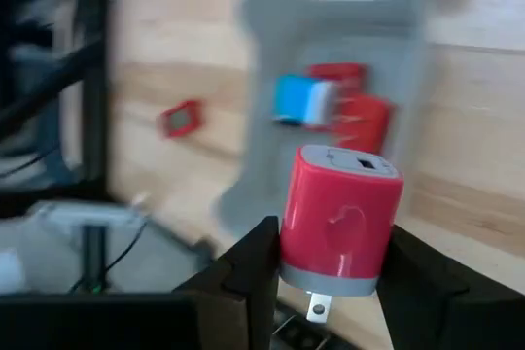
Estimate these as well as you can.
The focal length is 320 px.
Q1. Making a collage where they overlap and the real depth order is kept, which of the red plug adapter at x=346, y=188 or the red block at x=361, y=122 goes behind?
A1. The red block

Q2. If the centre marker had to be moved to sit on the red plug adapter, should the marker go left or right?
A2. Right

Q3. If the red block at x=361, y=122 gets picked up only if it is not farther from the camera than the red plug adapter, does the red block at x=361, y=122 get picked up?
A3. No

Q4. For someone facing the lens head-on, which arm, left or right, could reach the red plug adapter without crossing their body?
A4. Left

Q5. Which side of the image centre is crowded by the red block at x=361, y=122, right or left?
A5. Right

